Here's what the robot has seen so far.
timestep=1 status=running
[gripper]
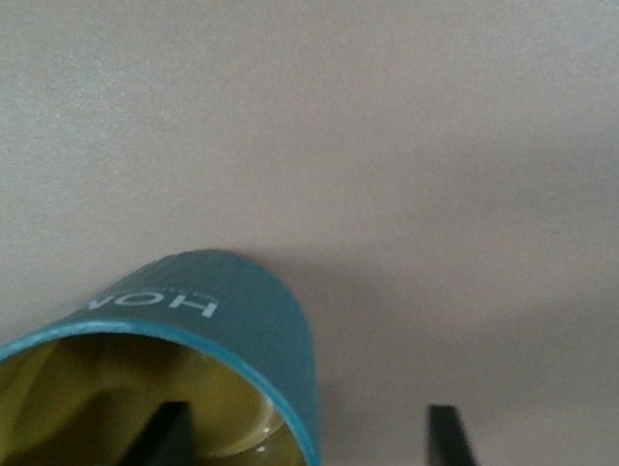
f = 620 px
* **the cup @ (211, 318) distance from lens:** 5.5 inches
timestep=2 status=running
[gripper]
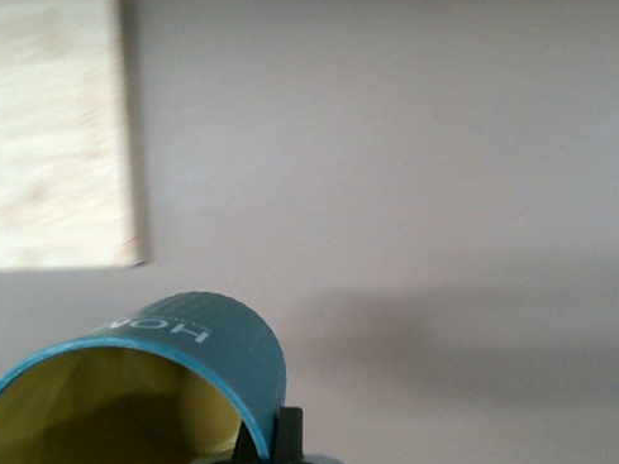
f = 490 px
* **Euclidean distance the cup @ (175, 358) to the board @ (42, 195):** 13.4 inches
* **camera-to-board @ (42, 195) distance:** 16.0 inches
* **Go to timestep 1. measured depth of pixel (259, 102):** 8.1 inches
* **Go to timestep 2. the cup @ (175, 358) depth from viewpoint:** 5.0 inches
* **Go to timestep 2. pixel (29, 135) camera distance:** 15.9 inches
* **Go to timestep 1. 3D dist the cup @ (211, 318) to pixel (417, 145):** 4.0 inches
